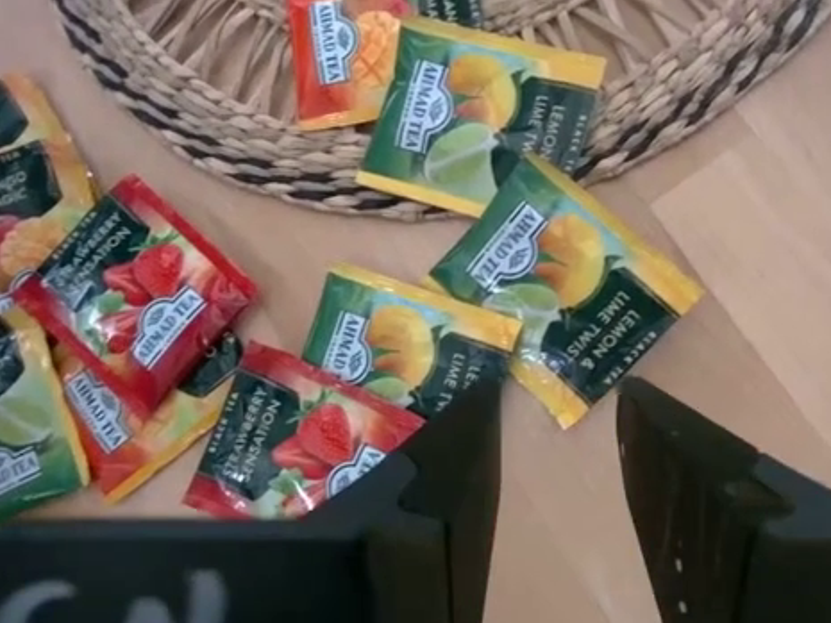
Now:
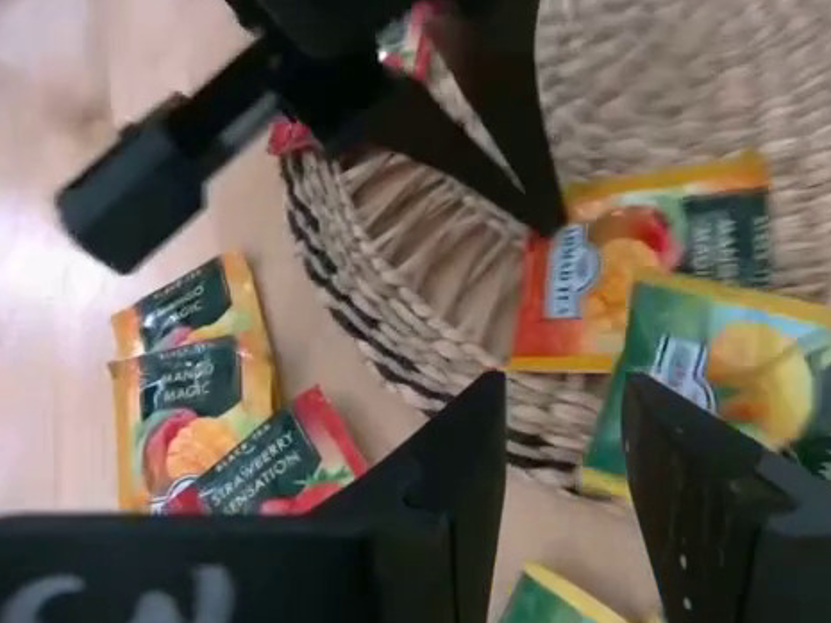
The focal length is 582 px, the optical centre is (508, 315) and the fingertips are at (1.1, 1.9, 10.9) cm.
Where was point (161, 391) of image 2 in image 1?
out of view
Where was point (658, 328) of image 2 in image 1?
[415, 57]
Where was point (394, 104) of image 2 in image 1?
out of view
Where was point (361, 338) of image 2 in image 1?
[164, 128]
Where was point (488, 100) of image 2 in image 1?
out of view
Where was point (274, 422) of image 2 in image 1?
[98, 209]
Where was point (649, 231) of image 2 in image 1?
[392, 2]
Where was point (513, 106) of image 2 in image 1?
out of view
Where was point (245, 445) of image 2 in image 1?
[76, 233]
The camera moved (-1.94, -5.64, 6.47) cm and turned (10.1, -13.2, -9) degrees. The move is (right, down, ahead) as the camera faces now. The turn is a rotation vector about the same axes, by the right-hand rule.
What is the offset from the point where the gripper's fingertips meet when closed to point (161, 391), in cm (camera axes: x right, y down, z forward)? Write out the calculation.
Same point in image 1: out of view, so can't triangulate
Depth by eye ≈ 21.3 cm
Right of the camera = (x - centre x) · depth / focal length = (161 - 508) · 21.3 / 582 = -12.7 cm
Down from the camera = (y - centre y) · depth / focal length = (391 - 315) · 21.3 / 582 = 2.8 cm
Offset = (right, down, depth) - fingertips = (-12.7, 2.8, 21.3) - (1.1, 1.9, 10.9) = (-13.8, 0.9, 10.4) cm
Between the fingers? no
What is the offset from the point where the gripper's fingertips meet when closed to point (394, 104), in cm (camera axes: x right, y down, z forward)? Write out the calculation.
Same point in image 1: out of view, so can't triangulate
Depth by eye ≈ 13.5 cm
Right of the camera = (x - centre x) · depth / focal length = (394 - 508) · 13.5 / 582 = -2.6 cm
Down from the camera = (y - centre y) · depth / focal length = (104 - 315) · 13.5 / 582 = -4.9 cm
Offset = (right, down, depth) - fingertips = (-2.6, -4.9, 13.5) - (1.1, 1.9, 10.9) = (-3.7, -6.8, 2.6) cm
Between the fingers? no
